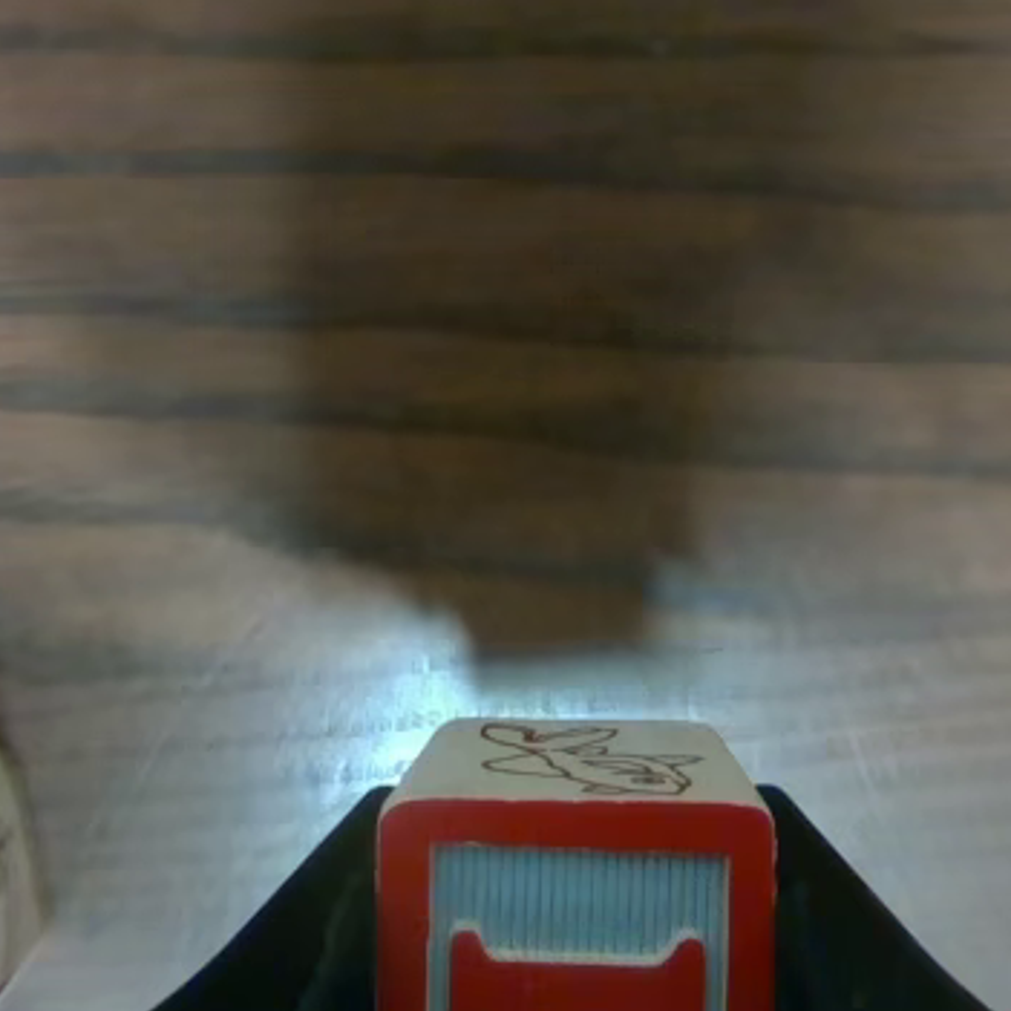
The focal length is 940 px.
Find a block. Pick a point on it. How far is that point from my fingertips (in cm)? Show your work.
Where the fingertips would meet: pixel (547, 844), depth ≈ 9.5 cm
Block: pixel (571, 830), depth ≈ 7.1 cm
Forward = object depth - fingertip depth = 7.1 - 9.5 = -2.4 cm
Right of the fingertips ≈ 0.2 cm
Down from the fingertips ≈ -1.0 cm
Distance = sqrt(forward^2 + right^2 + down^2) = sqrt((-2.4)^2 + 0.2^2 + (-1.0)^2) = 2.6 cm
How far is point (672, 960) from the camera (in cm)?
7.1
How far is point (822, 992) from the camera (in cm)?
6.1
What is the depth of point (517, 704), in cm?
12.4
